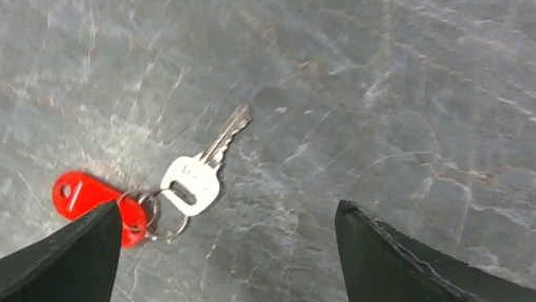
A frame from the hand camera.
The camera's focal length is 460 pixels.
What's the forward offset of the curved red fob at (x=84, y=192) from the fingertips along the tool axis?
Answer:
3.7 cm
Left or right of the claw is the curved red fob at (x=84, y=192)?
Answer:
Left
